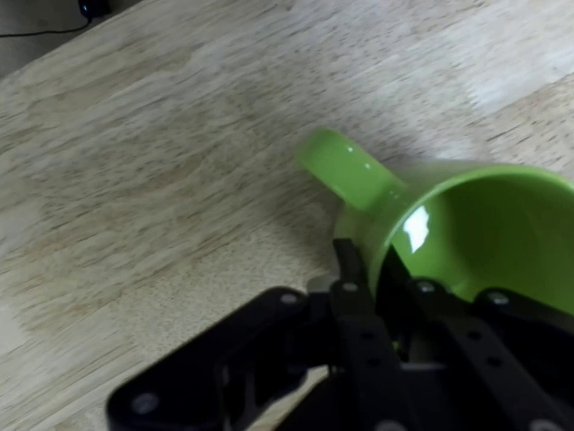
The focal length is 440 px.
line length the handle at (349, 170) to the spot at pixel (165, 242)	124 mm
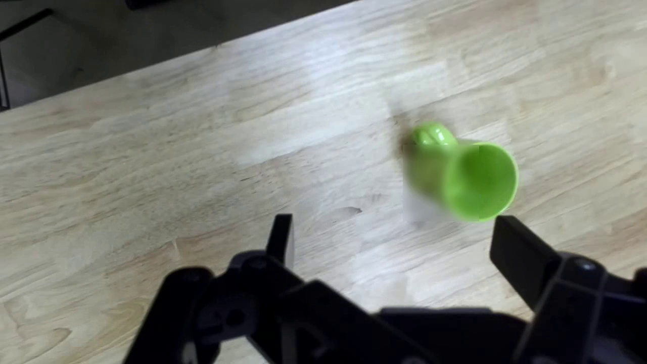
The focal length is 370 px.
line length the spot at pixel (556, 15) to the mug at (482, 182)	235 mm
